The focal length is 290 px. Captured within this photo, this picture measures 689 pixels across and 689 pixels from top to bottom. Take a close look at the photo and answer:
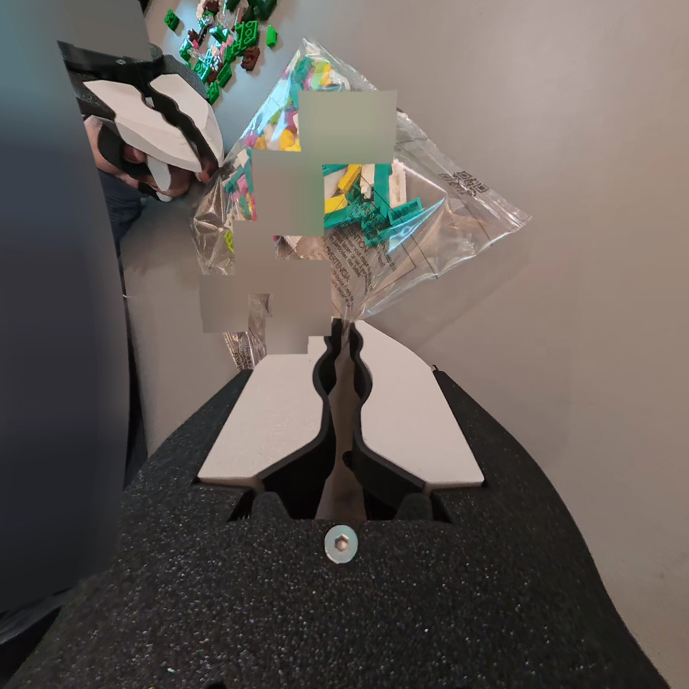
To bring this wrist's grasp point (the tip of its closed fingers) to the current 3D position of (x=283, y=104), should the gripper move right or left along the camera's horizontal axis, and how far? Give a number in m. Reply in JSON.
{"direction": "left", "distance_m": 0.041}

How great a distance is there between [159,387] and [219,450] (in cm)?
24.3

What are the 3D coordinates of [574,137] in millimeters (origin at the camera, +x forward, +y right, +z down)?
(110, 88, -79)

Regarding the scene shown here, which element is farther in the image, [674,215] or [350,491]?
[350,491]

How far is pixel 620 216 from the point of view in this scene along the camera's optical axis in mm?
99

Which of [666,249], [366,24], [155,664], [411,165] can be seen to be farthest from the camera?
[366,24]

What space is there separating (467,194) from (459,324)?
53 millimetres

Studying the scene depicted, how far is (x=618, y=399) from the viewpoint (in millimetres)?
93

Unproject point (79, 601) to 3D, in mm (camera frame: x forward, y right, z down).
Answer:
(46, -42, 41)

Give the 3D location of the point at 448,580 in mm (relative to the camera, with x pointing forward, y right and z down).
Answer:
(45, 16, 37)

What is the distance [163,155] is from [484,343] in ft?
0.73

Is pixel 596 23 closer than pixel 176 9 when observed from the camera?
Yes

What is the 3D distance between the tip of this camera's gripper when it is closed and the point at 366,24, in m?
0.19

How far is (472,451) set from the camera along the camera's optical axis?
0.227 ft

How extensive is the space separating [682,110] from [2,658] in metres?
0.48

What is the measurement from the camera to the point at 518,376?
110mm

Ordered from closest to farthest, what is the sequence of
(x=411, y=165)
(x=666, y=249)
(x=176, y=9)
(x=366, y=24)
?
(x=666, y=249) < (x=411, y=165) < (x=366, y=24) < (x=176, y=9)

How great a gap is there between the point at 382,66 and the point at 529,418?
20.5 centimetres

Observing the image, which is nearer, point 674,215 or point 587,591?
point 587,591

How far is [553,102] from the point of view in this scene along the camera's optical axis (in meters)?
0.12

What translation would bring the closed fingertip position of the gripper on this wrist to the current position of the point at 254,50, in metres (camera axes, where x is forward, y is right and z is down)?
(0.103, -0.077, -0.240)

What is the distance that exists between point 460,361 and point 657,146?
9.5cm

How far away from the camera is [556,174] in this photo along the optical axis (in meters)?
0.11

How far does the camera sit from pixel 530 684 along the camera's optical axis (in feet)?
0.12

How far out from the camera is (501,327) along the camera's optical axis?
0.12 metres

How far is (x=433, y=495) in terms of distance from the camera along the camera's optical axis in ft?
0.20

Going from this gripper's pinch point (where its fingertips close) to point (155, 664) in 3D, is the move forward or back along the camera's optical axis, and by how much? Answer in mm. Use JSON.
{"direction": "back", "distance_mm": 106}
